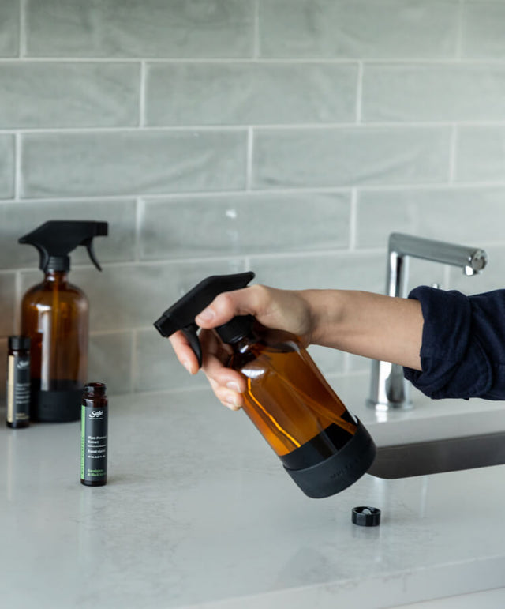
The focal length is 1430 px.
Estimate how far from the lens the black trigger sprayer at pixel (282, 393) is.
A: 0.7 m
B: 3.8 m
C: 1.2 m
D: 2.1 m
C
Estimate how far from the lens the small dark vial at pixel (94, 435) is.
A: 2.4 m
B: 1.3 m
B
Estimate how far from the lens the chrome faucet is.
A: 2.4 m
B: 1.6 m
B
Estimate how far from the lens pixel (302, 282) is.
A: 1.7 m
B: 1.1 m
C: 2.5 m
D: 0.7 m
A
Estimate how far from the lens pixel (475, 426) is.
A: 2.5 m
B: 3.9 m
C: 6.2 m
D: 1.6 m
D
